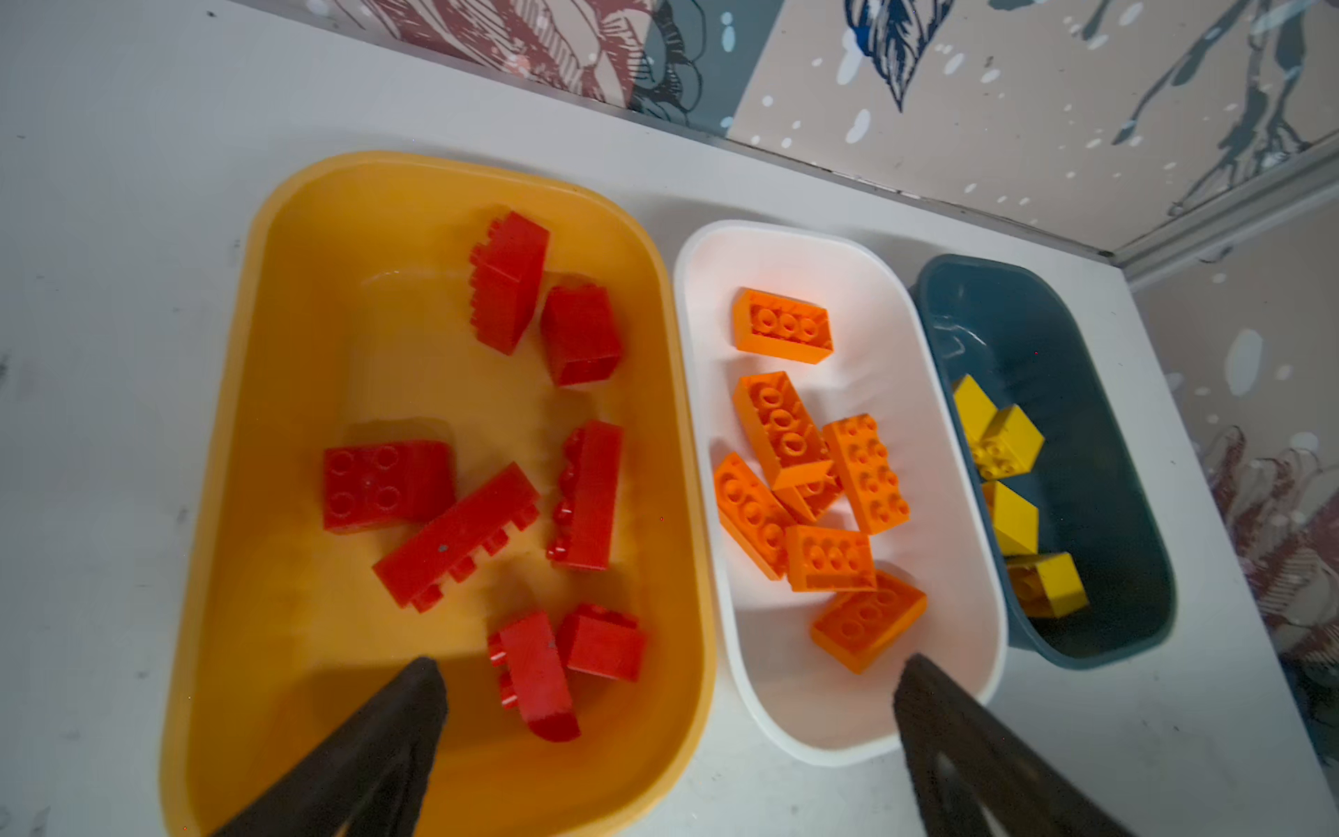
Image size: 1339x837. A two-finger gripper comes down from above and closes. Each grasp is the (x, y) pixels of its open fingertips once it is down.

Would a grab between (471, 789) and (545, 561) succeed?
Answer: No

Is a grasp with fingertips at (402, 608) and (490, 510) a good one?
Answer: No

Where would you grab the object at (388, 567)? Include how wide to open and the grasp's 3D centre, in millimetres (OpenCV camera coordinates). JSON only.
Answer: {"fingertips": [[437, 499], [499, 585]], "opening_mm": 47, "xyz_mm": [-91, 57, 214]}

